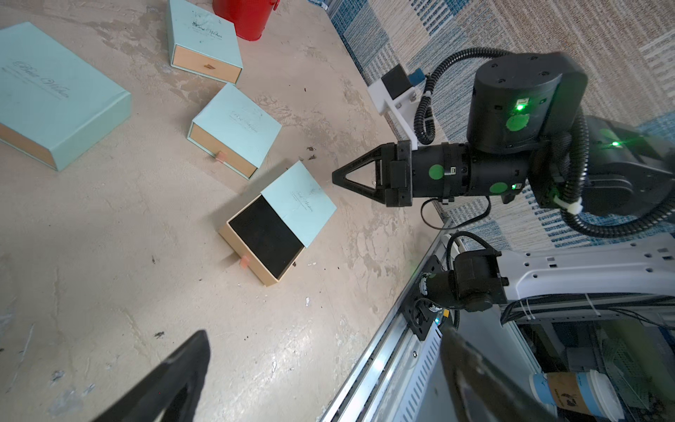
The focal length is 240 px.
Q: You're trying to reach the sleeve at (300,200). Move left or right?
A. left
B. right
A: A
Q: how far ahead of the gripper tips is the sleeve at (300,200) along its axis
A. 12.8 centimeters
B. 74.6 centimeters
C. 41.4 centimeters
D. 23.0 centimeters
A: D
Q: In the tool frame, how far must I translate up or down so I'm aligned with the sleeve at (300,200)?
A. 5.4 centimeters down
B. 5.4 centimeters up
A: A
